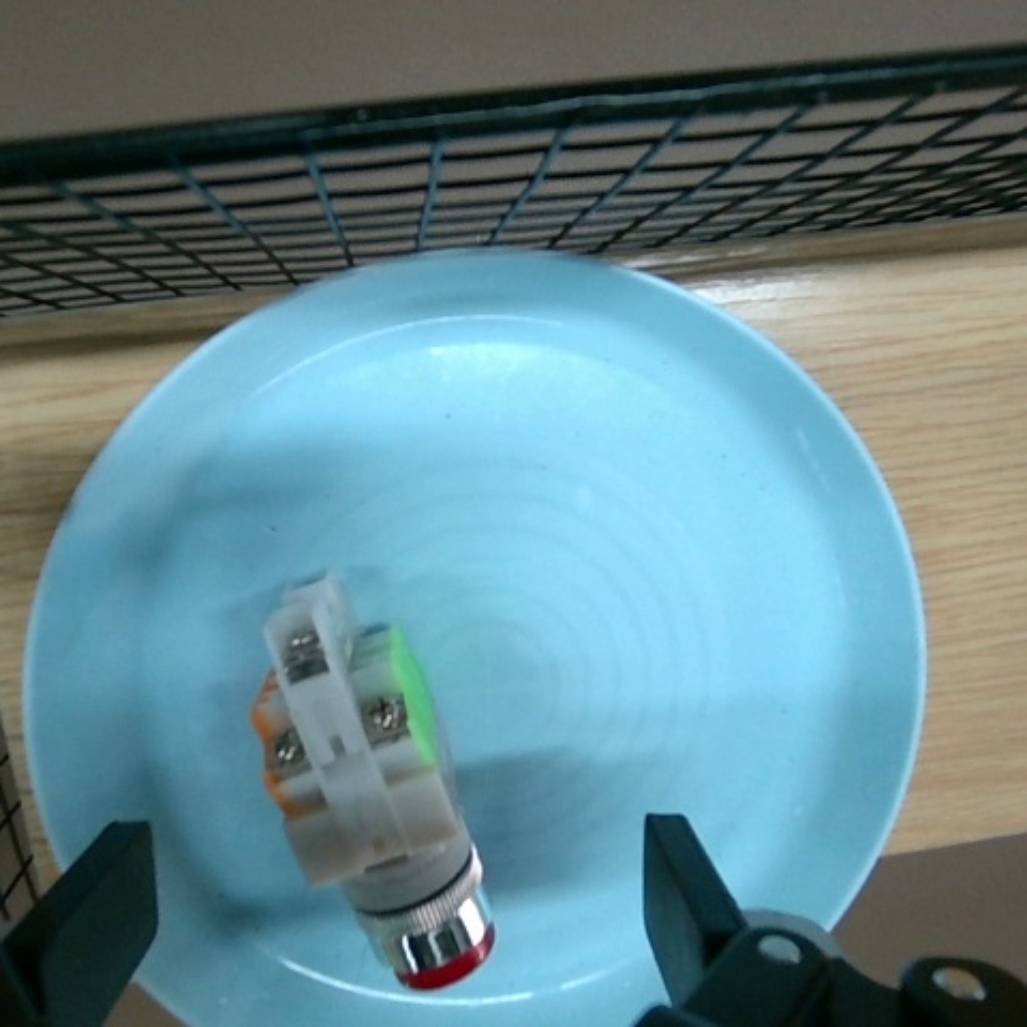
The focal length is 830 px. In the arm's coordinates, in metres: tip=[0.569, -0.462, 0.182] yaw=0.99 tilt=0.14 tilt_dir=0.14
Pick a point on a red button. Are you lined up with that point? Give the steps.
Red button: pixel (373, 782)
Spot straight below the gripper: (403, 836)
Gap right in the picture ≈ -0.005 m
Gap up in the picture ≈ 0.016 m
Picture right, in the arm's axes = (cos(yaw), sin(yaw)) = (cos(0.99), sin(0.99)) = (0.549, 0.836)
Picture up, in the arm's axes = (-sin(yaw), cos(yaw)) = (-0.836, 0.549)
Move = gap right * picture right + gap up * picture up = -0.005 * (0.549, 0.836) + 0.016 * (-0.836, 0.549) = (-0.016, 0.005) m
New position = tip + move = (0.569, -0.462) + (-0.016, 0.005) = (0.553, -0.457) m
Length of the move = sqrt((-0.016)^2 + 0.005^2) = 0.017 m
Lined up (within 0.02 m)? 0.017 < 0.02, so yes
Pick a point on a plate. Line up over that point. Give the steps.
Plate: pixel (664, 535)
Spot straight below the gripper: (403, 836)
Gap right in the picture ≈ 0.061 m
Gap up in the picture ≈ 0.053 m
Picture right, in the arm's axes = (cos(yaw), sin(yaw)) = (cos(0.99), sin(0.99)) = (0.549, 0.836)
Picture up, in the arm's axes = (-sin(yaw), cos(yaw)) = (-0.836, 0.549)
Move = gap right * picture right + gap up * picture up = 0.061 * (0.549, 0.836) + 0.053 * (-0.836, 0.549) = (-0.011, 0.080) m
New position = tip + move = (0.569, -0.462) + (-0.011, 0.080) = (0.558, -0.382) m
Length of the move = sqrt((-0.011)^2 + 0.080^2) = 0.081 m
Lined up already (within 0.02 m)? 0.081 >= 0.02, so no
